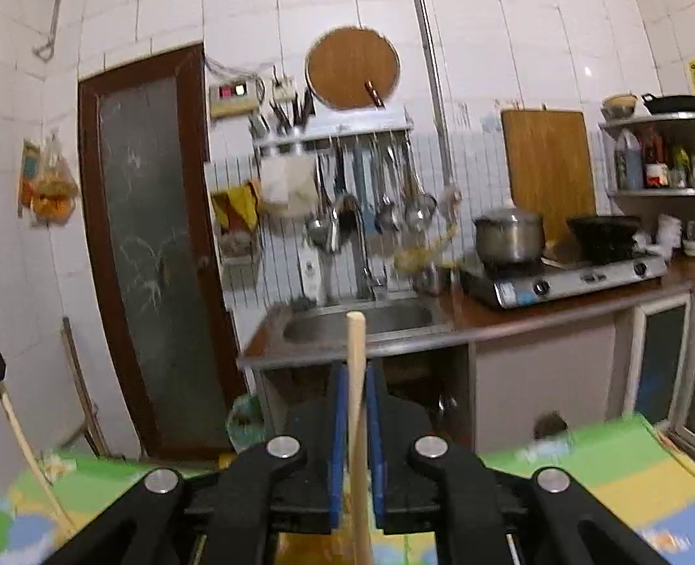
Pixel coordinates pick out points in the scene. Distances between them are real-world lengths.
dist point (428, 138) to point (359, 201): 0.38 meters
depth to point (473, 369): 1.05 meters
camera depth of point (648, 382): 1.08 meters
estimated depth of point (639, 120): 1.26 meters
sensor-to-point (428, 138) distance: 1.46 meters
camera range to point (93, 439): 1.56 meters
